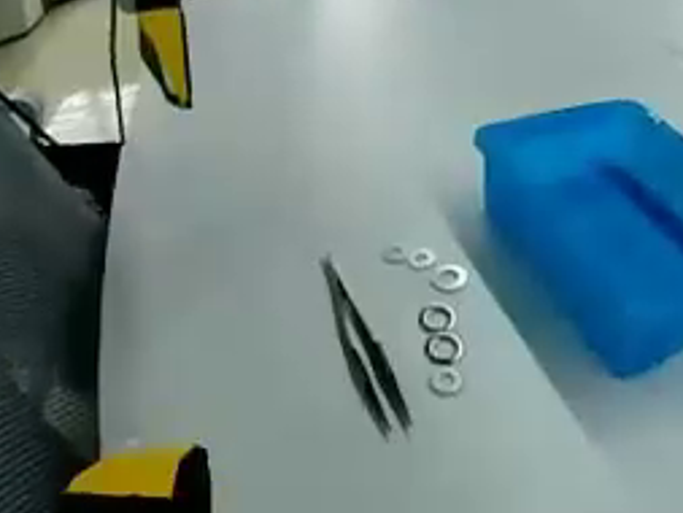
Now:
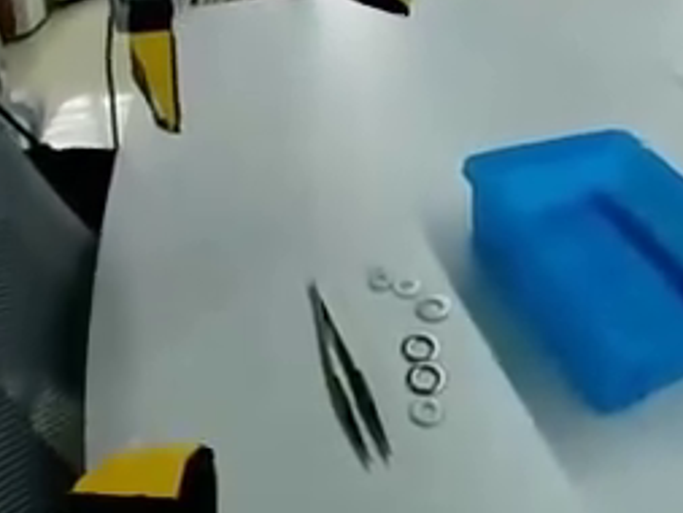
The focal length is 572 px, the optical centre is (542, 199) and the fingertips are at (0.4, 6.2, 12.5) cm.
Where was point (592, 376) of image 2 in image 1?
[609, 341]
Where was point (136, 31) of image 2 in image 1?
[144, 9]
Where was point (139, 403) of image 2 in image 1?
[152, 387]
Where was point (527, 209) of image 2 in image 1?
[540, 179]
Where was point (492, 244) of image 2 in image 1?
[506, 214]
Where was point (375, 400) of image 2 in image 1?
[394, 371]
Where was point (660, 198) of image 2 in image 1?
[671, 166]
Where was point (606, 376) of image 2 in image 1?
[622, 341]
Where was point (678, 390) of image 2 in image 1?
out of view
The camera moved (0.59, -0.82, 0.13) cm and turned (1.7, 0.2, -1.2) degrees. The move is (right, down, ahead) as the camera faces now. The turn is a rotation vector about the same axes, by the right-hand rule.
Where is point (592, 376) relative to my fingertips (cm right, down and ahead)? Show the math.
Same point in image 1: (609, 341)
Lens distortion: too large to triangulate
Estimated depth: about 25.4 cm
Right of the camera: about 2.3 cm
Down from the camera: about 8.2 cm
From the fingertips = (right, down, depth) - fingertips = (2.3, 8.2, 25.4) - (0.4, 6.2, 12.5) = (1.9, 2.0, 12.9) cm
Between the fingers? no
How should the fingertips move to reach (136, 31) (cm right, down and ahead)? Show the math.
Same point in image 1: (144, 9)
Lens distortion: too large to triangulate
Estimated depth: about 20.4 cm
Right of the camera: about -18.5 cm
Down from the camera: about -7.7 cm
From the fingertips = (right, down, depth) - fingertips = (-18.5, -7.7, 20.4) - (0.4, 6.2, 12.5) = (-18.9, -13.9, 7.9) cm
Between the fingers? no
